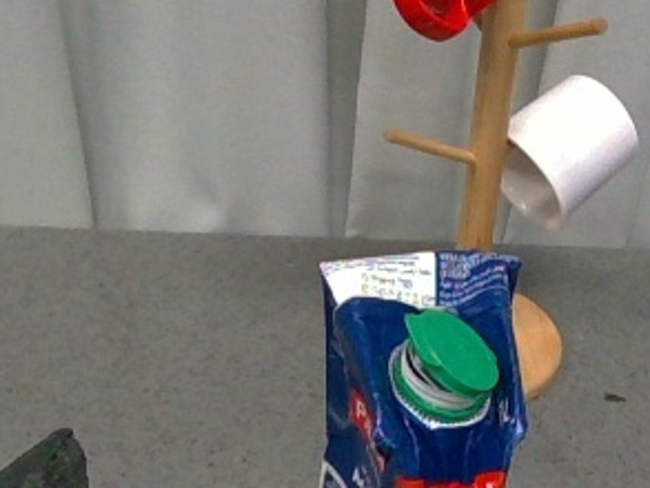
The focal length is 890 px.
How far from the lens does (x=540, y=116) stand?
1.669ft

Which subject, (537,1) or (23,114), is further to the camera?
(23,114)

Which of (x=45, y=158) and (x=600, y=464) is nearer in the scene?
(x=600, y=464)

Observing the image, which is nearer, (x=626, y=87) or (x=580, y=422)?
(x=580, y=422)

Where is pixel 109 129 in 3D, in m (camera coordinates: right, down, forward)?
(-0.158, -0.083, 0.669)

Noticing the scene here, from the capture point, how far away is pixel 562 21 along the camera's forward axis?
23.47 inches

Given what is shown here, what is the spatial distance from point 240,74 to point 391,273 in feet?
1.281

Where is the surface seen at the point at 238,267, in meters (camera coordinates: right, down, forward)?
(-0.063, 0.018, 0.660)

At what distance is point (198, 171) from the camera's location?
680mm

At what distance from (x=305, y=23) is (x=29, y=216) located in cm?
26.4

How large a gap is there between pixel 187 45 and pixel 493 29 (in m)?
0.250

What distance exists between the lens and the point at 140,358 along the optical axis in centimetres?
56.4

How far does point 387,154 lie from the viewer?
66.3 cm

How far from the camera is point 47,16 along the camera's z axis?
622mm

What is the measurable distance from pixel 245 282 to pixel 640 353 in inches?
10.98

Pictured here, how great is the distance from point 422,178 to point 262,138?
0.123m

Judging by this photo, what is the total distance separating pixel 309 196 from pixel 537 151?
0.753ft

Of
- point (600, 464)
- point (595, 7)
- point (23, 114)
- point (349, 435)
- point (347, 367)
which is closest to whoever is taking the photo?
point (347, 367)

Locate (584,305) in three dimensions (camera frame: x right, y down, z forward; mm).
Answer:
(188, 44, 631)

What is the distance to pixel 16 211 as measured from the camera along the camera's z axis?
2.295 ft

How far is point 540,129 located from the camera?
0.503m

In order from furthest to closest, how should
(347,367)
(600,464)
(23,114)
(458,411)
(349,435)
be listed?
1. (23,114)
2. (600,464)
3. (349,435)
4. (347,367)
5. (458,411)

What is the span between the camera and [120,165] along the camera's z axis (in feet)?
2.236
